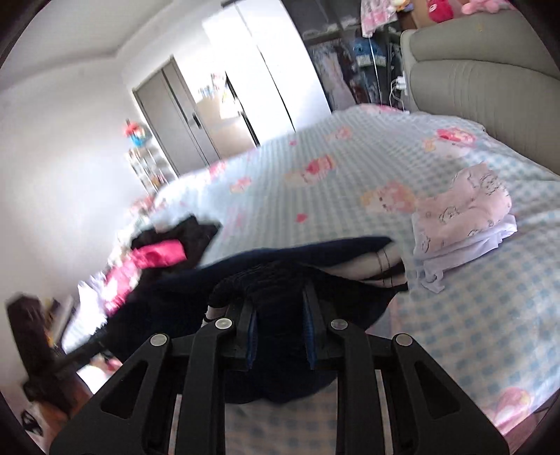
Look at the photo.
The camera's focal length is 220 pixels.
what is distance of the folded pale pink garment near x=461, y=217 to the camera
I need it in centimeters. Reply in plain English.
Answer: The folded pale pink garment near x=461, y=217 is at a depth of 25.2cm.
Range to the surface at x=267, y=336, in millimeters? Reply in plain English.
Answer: Along the camera's viewing axis, the surface at x=267, y=336 is 96mm out.
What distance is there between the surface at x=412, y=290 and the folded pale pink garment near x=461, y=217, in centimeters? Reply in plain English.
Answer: The straight-line distance between the surface at x=412, y=290 and the folded pale pink garment near x=461, y=217 is 14.9cm.
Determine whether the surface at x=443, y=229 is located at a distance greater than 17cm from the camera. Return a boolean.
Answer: True
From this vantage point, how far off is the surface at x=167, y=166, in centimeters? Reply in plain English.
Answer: In this image, the depth of the surface at x=167, y=166 is roughly 288.8cm.
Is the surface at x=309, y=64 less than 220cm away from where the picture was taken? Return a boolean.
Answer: True
